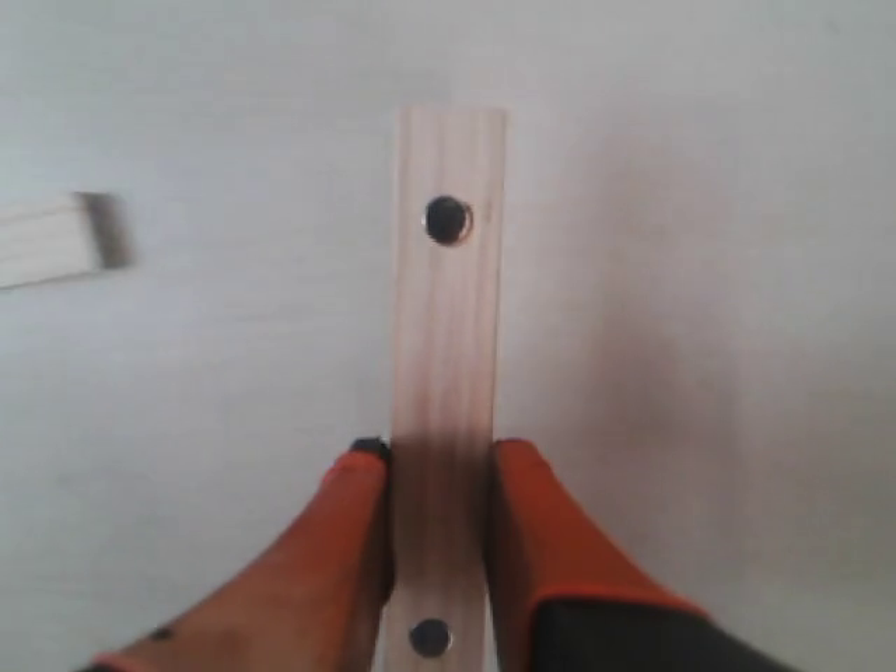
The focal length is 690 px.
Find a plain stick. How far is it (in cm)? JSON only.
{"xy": [56, 242], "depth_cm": 15.8}
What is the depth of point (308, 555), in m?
0.076
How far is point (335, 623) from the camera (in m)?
0.065
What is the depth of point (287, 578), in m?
0.073
